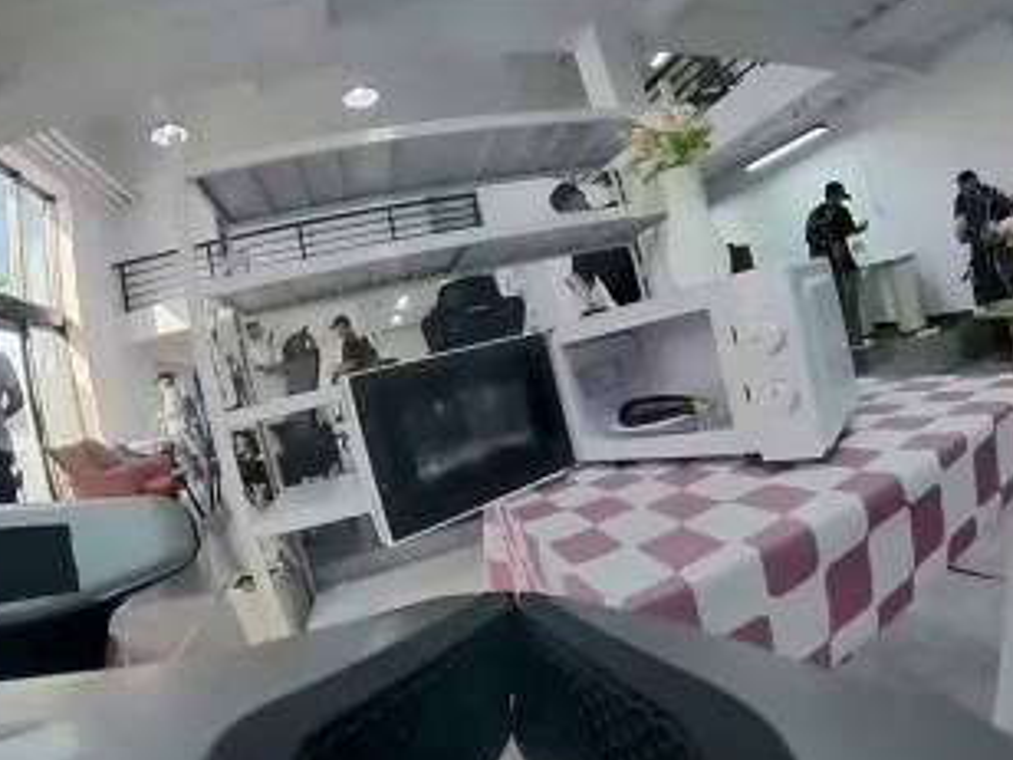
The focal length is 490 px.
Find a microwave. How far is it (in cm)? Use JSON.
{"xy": [465, 429], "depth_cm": 74.2}
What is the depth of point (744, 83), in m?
4.087
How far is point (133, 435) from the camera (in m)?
5.077
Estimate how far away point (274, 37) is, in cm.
202.8
